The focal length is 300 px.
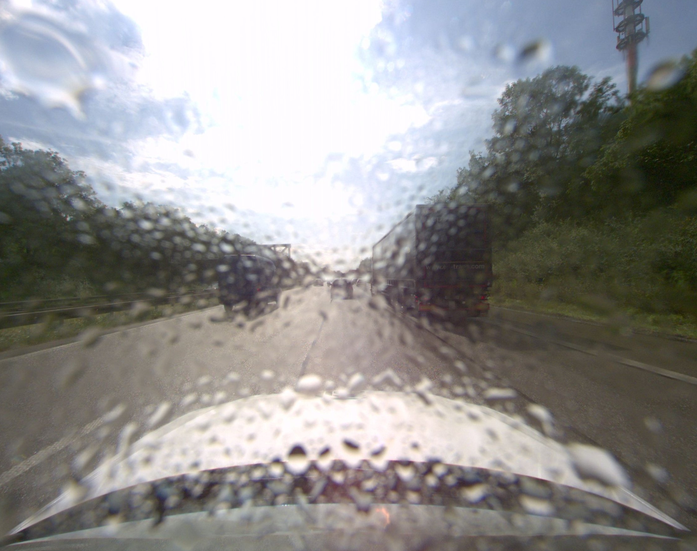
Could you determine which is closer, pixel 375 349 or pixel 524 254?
pixel 375 349

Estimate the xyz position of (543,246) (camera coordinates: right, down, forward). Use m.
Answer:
(11.80, -1.75, 19.07)

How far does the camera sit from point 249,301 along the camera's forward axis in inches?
497

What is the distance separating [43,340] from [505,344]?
1118cm

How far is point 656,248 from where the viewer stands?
11.6m

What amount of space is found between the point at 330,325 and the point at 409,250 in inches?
161

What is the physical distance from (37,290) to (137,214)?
2469 centimetres

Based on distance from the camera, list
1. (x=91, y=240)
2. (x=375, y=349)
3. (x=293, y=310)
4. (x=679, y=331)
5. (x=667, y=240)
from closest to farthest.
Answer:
(x=375, y=349) < (x=679, y=331) < (x=667, y=240) < (x=293, y=310) < (x=91, y=240)

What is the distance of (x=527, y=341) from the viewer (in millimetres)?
7302

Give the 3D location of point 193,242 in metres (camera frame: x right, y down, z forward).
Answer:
(-36.27, -7.62, 69.27)

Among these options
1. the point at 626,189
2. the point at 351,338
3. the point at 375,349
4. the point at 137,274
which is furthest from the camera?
the point at 137,274

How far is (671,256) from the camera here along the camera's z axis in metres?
11.8

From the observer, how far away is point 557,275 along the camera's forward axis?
17.2m

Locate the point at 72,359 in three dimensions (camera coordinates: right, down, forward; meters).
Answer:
(-5.55, 1.67, 5.87)

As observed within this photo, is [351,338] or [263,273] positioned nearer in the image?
[351,338]

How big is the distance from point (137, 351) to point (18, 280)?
39583mm

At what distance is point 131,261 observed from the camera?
176ft

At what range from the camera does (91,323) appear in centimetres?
909

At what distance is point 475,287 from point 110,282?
174ft

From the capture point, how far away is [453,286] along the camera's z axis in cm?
1012

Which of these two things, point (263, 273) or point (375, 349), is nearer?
point (375, 349)

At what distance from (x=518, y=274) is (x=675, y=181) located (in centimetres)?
1010

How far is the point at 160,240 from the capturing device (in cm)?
5490
